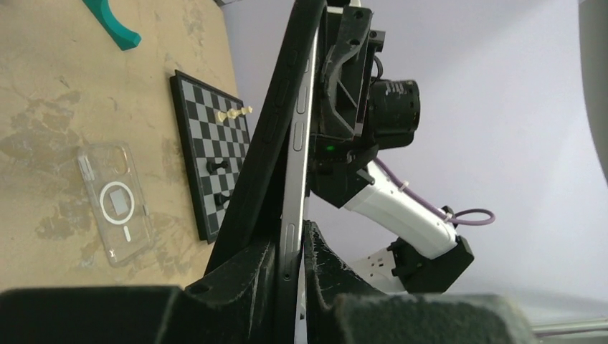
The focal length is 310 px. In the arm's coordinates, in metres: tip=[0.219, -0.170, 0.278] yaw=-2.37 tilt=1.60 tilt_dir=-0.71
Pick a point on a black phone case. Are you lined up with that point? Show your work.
Black phone case: pixel (269, 136)
Spot straight below the gripper: left of the image
Error right in the image ≈ -0.047 m, ignoring height (the point only appears right of the landing spot because of the viewpoint)
Error up in the image ≈ 0.006 m
Image right, in the arm's axes = (cos(yaw), sin(yaw)) = (cos(-2.37), sin(-2.37)) = (-0.717, -0.697)
Image up, in the arm's axes = (-sin(yaw), cos(yaw)) = (0.697, -0.717)
Move = error right × image right + error up × image up = -0.047 × (-0.717, -0.697) + 0.006 × (0.697, -0.717) = (0.038, 0.028) m
Goal = tip + move = (0.219, -0.170) + (0.038, 0.028) = (0.257, -0.142) m
Distance to move = √(0.038² + 0.028²) = 0.047 m
Lined up (within 0.02 m)? 0.047 ≥ 0.02, so no
